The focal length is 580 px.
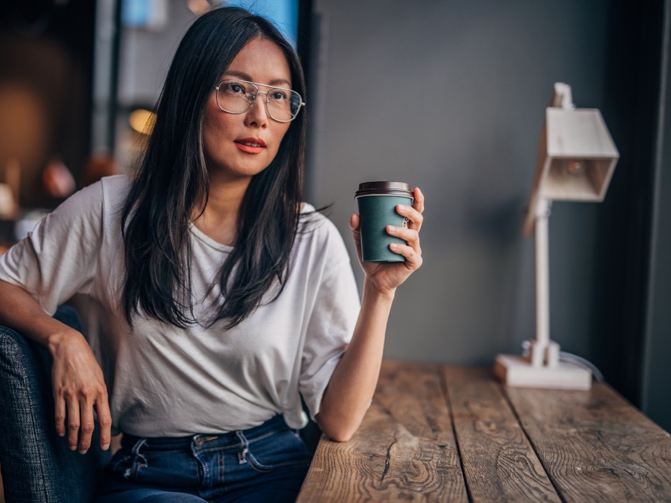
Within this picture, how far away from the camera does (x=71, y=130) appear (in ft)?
21.6

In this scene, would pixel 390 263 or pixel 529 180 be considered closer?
pixel 390 263

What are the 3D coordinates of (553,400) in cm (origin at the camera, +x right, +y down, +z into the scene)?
(55, 37, 146)

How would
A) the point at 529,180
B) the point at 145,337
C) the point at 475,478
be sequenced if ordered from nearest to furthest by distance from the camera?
the point at 475,478 < the point at 145,337 < the point at 529,180

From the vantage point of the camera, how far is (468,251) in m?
1.76

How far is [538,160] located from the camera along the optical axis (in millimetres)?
1572

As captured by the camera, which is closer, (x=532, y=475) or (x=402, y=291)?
(x=532, y=475)

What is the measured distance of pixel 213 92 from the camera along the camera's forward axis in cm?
116

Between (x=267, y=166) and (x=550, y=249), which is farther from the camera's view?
(x=550, y=249)

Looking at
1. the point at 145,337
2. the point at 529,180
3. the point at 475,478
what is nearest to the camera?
the point at 475,478

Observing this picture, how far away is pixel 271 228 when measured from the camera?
1.28 m

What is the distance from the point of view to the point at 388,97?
1770 mm

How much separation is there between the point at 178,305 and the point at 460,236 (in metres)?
0.92

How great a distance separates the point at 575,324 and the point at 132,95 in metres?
7.74

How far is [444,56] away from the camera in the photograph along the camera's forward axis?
175 cm

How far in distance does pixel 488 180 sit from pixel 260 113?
85 centimetres

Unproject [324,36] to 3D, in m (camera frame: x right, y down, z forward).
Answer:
(-0.04, -0.67, 1.79)

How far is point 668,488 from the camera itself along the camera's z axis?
93 centimetres

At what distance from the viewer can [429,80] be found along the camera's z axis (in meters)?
1.76

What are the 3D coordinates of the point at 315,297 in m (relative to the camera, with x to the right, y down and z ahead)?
(-0.04, 0.10, 1.25)

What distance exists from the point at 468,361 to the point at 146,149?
1.13 metres

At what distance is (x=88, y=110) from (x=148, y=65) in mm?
2258

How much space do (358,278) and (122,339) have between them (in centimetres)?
84
